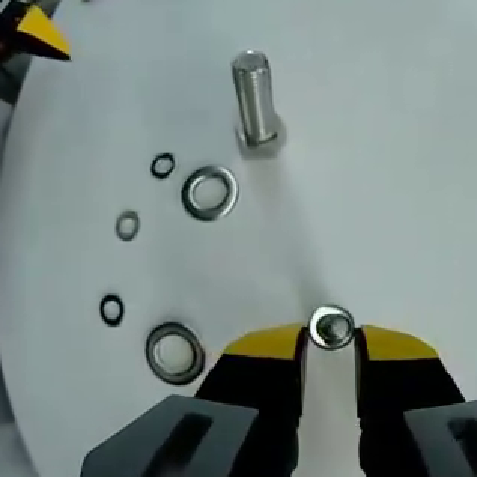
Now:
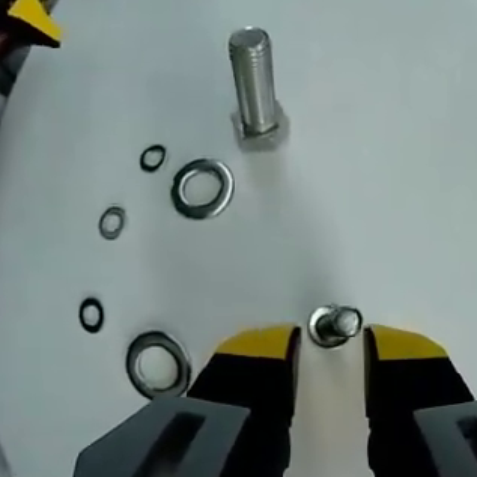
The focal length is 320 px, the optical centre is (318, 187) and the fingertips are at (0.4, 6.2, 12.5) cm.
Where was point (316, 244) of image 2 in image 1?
[313, 243]
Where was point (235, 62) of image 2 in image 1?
[237, 81]
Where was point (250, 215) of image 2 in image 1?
[254, 218]
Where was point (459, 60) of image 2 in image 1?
[447, 66]
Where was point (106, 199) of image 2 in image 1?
[119, 204]
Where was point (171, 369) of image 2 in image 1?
[188, 355]
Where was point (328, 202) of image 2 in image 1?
[324, 204]
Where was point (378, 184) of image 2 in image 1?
[368, 187]
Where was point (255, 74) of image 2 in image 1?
[256, 93]
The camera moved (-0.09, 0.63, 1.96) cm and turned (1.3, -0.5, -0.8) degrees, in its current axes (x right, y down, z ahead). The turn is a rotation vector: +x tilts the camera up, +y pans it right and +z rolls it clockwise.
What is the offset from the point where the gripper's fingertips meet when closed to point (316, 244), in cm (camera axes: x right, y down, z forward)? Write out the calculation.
Match in image 1: (313, 243)
Lens distortion: small
With the camera's turn undone = (313, 243) rotated by (-1.3, 0.5, 0.8) degrees = (315, 250)
Parallax in y = 250 - 244 = 6 px, too small to triangulate
Depth by eye ≈ 15.4 cm
Right of the camera = (x - centre x) × depth / focal length = (316 - 318) × 15.4 / 320 = -0.1 cm
Down from the camera = (y - centre y) × depth / focal length = (244 - 187) × 15.4 / 320 = 2.7 cm
Offset = (right, down, depth) - fingertips = (-0.1, 2.7, 15.4) - (0.4, 6.2, 12.5) = (-0.5, -3.5, 2.9) cm
Between the fingers? no
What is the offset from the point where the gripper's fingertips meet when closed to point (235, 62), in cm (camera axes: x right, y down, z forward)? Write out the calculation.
Match in image 1: (237, 81)
Lens distortion: too large to triangulate
Depth by eye ≈ 13.1 cm
Right of the camera ≈ -3.7 cm
Down from the camera ≈ -5.6 cm
Offset = (right, down, depth) - fingertips = (-3.7, -5.6, 13.1) - (0.4, 6.2, 12.5) = (-4.1, -11.8, 0.6) cm
Between the fingers? no
